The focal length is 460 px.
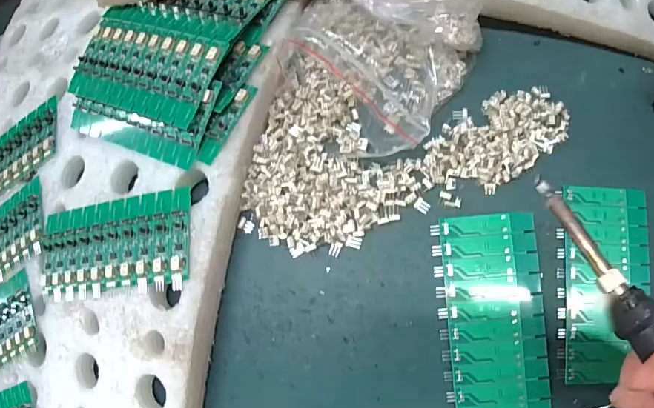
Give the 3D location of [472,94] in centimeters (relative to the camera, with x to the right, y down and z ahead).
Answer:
(10.3, -8.5, 32.2)

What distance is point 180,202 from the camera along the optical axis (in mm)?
300

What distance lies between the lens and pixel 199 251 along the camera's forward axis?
0.956 ft

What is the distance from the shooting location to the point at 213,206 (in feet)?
0.972

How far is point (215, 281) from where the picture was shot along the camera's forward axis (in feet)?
0.988

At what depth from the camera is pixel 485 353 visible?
269 millimetres

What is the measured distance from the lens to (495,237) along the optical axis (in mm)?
285

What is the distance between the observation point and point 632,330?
0.487ft

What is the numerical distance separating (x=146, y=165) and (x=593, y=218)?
12.59 inches

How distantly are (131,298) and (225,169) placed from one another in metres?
0.107

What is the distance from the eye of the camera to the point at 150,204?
30.4 centimetres

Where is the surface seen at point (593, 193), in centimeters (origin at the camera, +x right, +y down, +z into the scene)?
(18.5, -1.4, 28.3)

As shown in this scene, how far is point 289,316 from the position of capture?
0.304m

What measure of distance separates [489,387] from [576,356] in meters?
0.065

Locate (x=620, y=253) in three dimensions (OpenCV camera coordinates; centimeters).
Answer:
(20.2, 2.7, 26.8)

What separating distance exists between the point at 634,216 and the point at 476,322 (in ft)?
0.461
